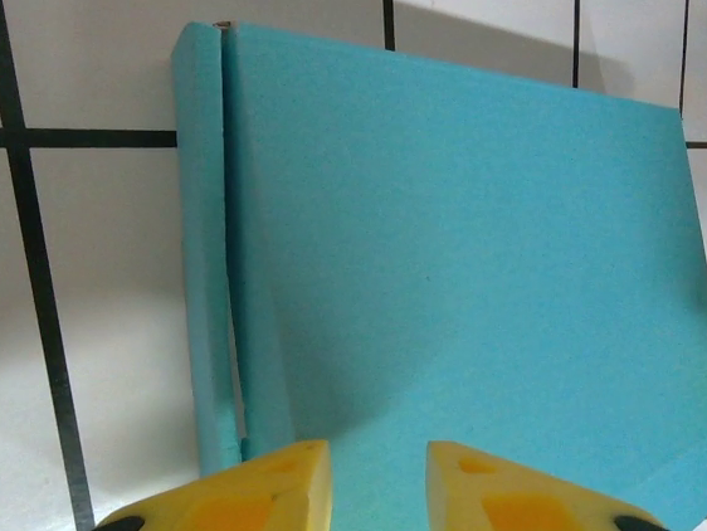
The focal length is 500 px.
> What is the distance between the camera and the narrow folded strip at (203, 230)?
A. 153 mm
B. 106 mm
B. 106 mm
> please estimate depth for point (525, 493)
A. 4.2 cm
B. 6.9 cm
B. 6.9 cm
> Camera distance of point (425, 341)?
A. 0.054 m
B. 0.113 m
B. 0.113 m
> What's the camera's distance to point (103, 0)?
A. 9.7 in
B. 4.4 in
B. 4.4 in
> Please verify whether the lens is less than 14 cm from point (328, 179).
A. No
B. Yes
B. Yes
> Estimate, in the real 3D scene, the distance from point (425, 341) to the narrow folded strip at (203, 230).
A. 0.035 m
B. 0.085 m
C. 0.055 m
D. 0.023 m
C. 0.055 m
